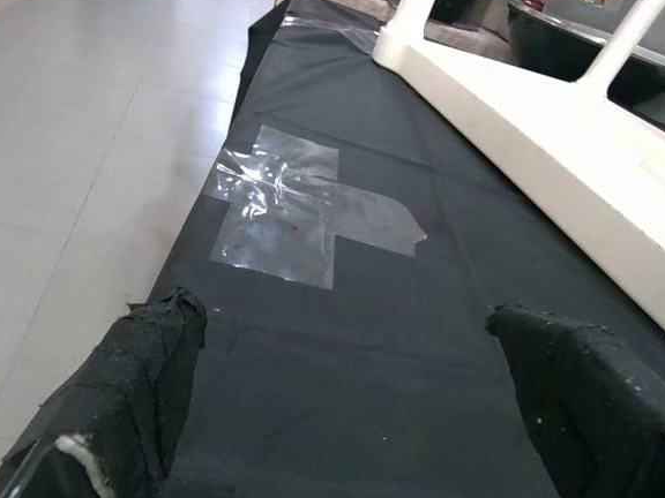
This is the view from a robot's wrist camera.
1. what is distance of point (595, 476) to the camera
about 7.0 centimeters
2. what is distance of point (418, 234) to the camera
about 27.4 centimeters
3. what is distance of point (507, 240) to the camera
about 30.8 centimeters
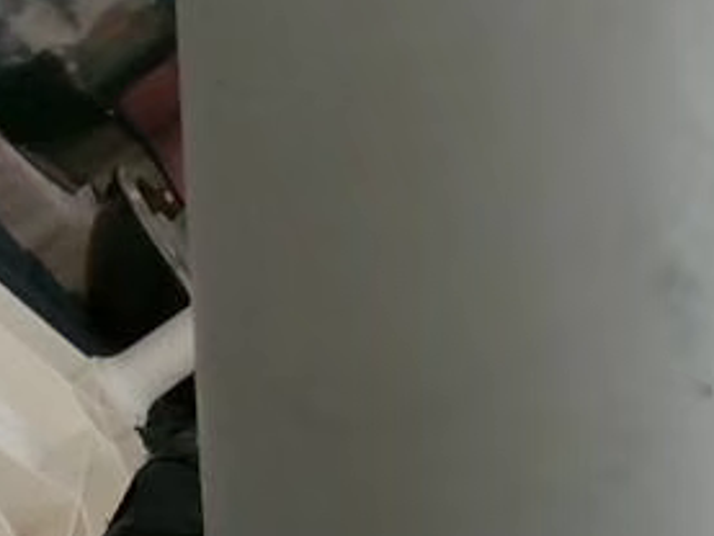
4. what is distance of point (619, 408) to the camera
about 5.2 centimeters
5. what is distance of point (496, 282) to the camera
about 5.2 centimeters
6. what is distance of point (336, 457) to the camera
about 5.4 centimeters
